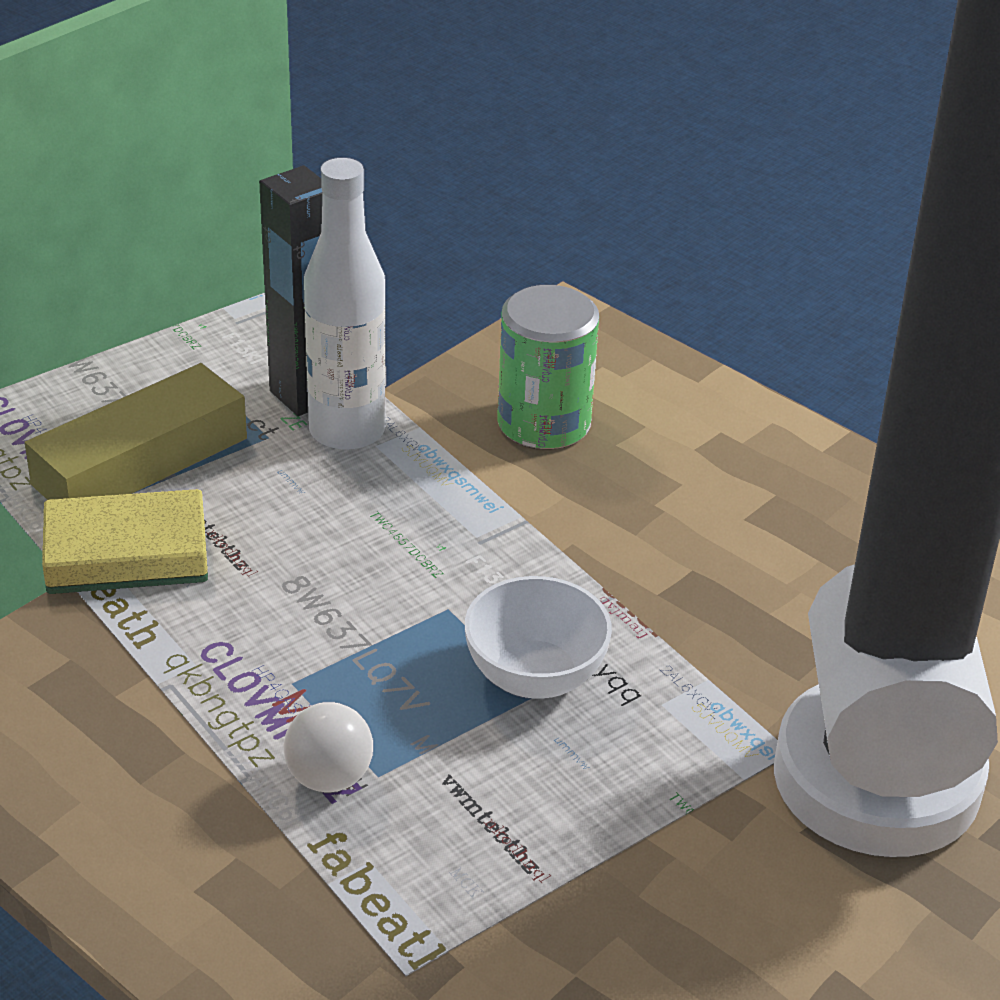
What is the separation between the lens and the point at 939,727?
1201mm

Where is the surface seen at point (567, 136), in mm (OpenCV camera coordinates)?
(106, -573, 3180)

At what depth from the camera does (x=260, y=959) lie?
1188mm

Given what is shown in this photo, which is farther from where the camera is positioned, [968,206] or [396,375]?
[396,375]

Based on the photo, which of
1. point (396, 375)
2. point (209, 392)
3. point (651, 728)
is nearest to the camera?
point (651, 728)

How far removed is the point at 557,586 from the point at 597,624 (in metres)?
0.04

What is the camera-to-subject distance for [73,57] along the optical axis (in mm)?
1694

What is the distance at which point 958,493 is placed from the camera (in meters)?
1.11

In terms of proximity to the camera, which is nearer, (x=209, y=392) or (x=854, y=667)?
(x=854, y=667)

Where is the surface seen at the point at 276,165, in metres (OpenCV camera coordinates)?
(-0.216, -0.323, 1.948)

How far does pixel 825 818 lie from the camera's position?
4.127 ft

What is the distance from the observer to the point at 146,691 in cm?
135.5

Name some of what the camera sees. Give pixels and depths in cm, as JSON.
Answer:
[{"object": "can", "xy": [547, 366], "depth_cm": 151.7}, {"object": "sponge", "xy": [124, 541], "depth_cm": 142.7}]

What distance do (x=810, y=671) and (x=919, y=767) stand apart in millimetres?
178

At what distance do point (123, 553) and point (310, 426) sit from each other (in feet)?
0.71

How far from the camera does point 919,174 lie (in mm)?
3125

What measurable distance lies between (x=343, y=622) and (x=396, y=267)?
152.1cm

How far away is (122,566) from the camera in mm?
1417
